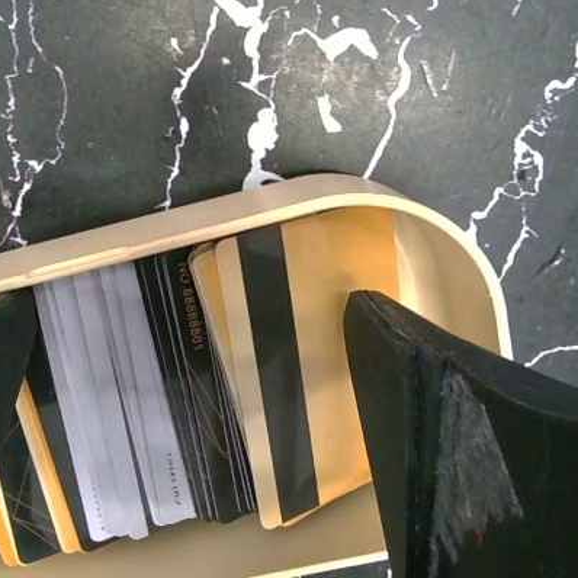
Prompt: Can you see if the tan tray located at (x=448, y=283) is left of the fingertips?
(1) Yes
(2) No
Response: 2

